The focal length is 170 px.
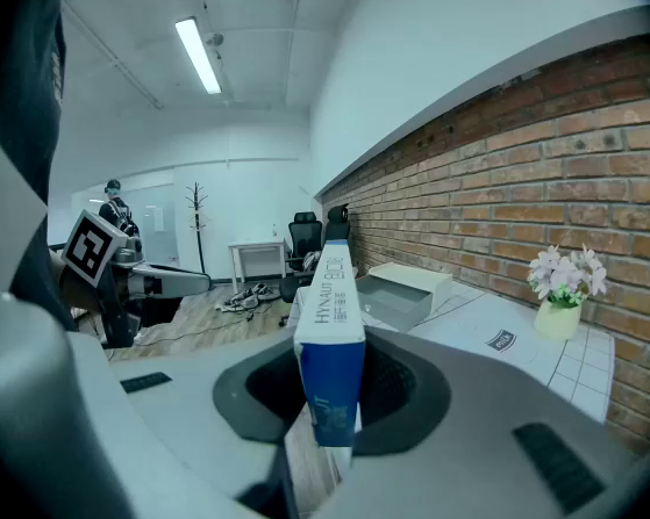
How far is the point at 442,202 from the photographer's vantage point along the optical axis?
0.634 m

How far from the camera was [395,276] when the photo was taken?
0.534 meters

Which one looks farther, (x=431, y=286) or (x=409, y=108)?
(x=409, y=108)

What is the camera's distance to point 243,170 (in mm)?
2660

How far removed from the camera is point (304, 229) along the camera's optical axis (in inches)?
105.94

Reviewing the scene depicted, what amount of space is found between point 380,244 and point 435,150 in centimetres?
69.4

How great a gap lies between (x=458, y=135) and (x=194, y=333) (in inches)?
96.77

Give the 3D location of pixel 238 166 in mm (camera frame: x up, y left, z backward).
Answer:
(1589, 1517, -2633)

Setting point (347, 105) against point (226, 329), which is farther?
point (226, 329)

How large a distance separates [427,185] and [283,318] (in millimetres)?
1685

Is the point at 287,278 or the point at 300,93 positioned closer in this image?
the point at 287,278

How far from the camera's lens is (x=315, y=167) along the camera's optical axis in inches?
95.49

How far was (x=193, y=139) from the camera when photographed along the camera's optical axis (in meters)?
2.343

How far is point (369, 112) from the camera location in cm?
81.3

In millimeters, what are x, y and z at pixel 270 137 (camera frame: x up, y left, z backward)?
(2163, 1001, -2638)

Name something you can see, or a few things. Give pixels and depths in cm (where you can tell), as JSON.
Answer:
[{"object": "carton", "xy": [333, 331]}, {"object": "open box", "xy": [401, 294], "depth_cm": 51.8}]

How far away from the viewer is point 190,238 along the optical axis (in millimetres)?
2643

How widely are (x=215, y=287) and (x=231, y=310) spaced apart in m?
1.079
